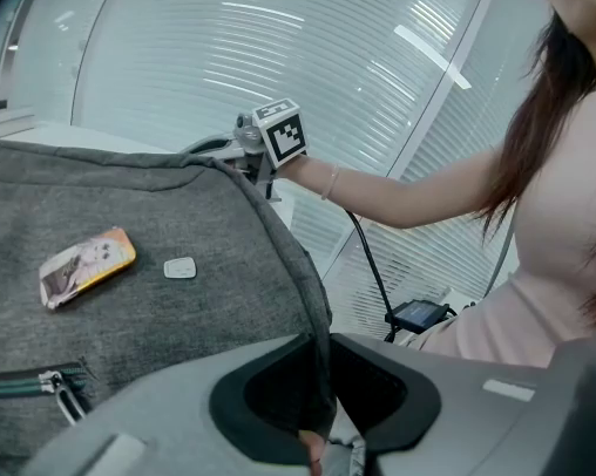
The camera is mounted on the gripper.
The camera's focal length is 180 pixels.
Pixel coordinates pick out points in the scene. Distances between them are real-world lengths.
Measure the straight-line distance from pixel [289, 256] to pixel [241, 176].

about 11.1 cm

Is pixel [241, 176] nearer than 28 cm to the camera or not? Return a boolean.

true

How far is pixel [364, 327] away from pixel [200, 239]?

about 88.8 cm

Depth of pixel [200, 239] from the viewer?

about 14.1 cm

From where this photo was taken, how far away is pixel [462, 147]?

about 36.6 cm

